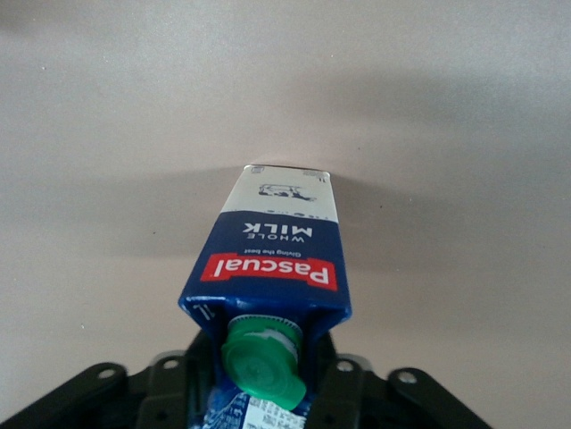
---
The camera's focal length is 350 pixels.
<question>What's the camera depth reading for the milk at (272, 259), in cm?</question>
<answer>The milk at (272, 259) sits about 15.0 cm away.</answer>
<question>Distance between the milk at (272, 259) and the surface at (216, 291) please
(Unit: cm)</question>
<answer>~3.0 cm</answer>
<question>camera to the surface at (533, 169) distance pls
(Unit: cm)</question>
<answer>Close to 29.6 cm.</answer>
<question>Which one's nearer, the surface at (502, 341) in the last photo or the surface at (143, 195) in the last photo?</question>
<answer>The surface at (143, 195) in the last photo is in front.</answer>
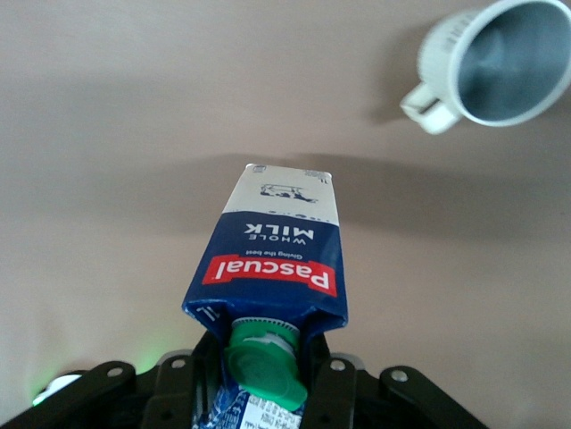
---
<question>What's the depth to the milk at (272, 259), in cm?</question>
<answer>About 15.2 cm from the camera.</answer>
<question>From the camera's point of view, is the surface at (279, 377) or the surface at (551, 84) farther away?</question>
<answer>The more distant is the surface at (551, 84).</answer>
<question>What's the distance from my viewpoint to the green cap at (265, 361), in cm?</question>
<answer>Estimated at 12.6 cm.</answer>
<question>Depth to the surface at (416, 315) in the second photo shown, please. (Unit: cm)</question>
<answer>46.9 cm.</answer>
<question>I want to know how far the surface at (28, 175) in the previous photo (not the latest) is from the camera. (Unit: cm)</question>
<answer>31.2 cm from the camera.</answer>
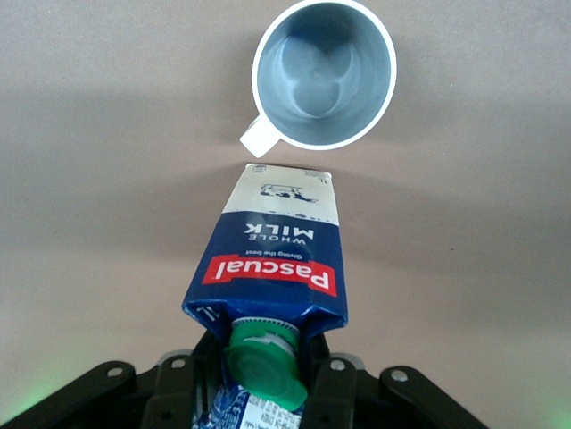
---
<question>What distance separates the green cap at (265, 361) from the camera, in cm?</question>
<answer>It's about 12.4 cm away.</answer>
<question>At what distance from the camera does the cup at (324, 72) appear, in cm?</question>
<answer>About 27.8 cm.</answer>
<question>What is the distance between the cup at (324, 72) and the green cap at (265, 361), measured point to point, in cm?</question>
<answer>Straight line: 23.1 cm.</answer>
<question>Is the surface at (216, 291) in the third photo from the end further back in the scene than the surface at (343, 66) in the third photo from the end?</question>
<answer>no</answer>
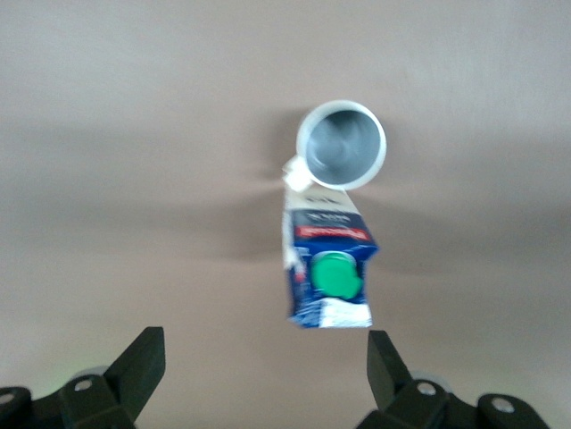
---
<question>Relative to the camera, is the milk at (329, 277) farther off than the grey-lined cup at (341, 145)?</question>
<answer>no</answer>
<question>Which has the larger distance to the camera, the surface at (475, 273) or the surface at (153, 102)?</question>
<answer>The farther one is the surface at (475, 273).</answer>
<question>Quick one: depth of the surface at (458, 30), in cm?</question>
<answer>The surface at (458, 30) sits about 38.6 cm away.</answer>
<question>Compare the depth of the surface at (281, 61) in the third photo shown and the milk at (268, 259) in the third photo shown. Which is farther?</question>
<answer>The surface at (281, 61) in the third photo shown.</answer>
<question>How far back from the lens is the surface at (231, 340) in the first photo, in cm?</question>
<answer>Looks like 12.8 cm.</answer>
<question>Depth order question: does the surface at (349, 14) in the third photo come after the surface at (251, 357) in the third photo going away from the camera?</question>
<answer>yes</answer>
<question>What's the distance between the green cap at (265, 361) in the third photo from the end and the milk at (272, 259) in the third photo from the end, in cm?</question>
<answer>Somewhere around 4.3 cm.</answer>
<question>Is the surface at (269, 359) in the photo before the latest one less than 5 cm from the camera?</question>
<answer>no</answer>
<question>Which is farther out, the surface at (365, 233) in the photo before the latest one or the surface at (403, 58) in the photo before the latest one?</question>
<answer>the surface at (365, 233) in the photo before the latest one</answer>
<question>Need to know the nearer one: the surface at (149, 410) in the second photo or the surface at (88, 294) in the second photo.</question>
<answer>The surface at (149, 410) in the second photo is the nearer one.</answer>
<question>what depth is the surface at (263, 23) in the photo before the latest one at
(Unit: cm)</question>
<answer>26.8 cm, roughly.</answer>
